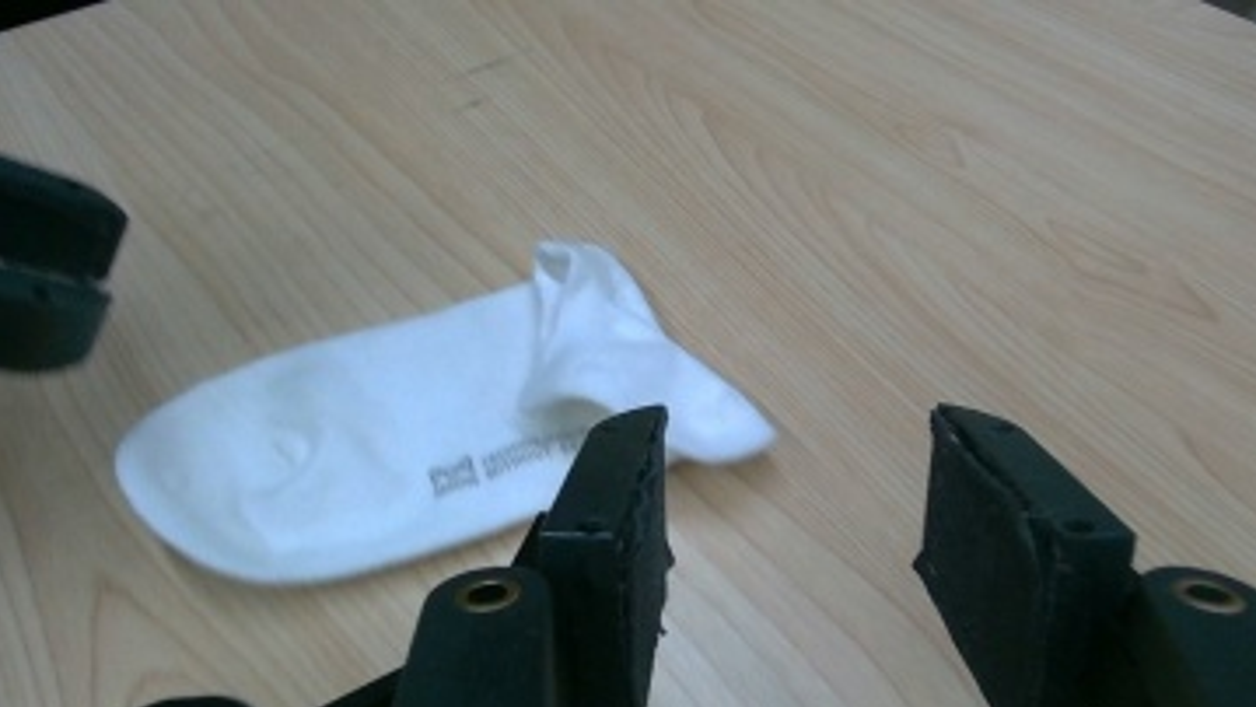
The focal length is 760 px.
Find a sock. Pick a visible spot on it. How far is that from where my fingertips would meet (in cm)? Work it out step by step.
Where the fingertips would meet: at (793, 463), depth ≈ 11.2 cm
Sock: at (372, 446), depth ≈ 19.4 cm
Forward = object depth - fingertip depth = 19.4 - 11.2 = 8.2 cm
Right of the fingertips ≈ -10.1 cm
Down from the fingertips ≈ 0.0 cm
Distance = sqrt(forward^2 + right^2 + down^2) = sqrt(8.2^2 + (-10.1)^2 + 0.0^2) = 13.0 cm
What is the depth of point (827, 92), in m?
0.300
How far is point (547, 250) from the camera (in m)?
0.217
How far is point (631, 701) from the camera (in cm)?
7.4
